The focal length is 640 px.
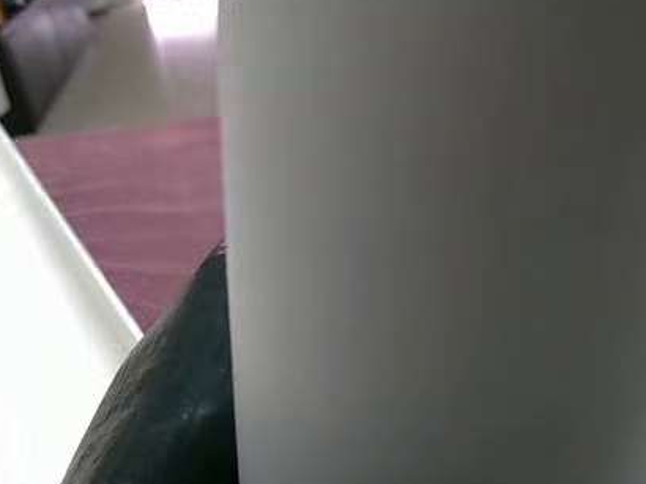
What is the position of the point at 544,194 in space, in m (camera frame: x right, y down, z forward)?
(0.015, -0.003, 0.043)

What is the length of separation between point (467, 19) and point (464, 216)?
1.4 centimetres

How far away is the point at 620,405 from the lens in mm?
54

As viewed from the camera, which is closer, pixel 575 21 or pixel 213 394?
pixel 575 21

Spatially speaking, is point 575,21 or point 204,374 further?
point 204,374

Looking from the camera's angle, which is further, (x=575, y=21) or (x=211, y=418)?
(x=211, y=418)

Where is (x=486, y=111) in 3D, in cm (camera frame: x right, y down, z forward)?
(1.1, -0.9, 4.1)

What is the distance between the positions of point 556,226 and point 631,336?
0.51 inches

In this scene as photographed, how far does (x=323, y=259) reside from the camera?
0.165 ft

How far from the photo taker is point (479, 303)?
1.91 inches

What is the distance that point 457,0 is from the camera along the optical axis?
3.8cm

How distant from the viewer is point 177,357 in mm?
62

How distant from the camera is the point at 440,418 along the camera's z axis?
0.055 meters

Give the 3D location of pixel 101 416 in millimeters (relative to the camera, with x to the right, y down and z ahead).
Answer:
(-20, 16, 60)

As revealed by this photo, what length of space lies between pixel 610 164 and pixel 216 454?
0.136ft

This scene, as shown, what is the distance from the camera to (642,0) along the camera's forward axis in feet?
0.123

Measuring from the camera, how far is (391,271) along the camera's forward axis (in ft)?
0.159

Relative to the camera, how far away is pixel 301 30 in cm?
4.3
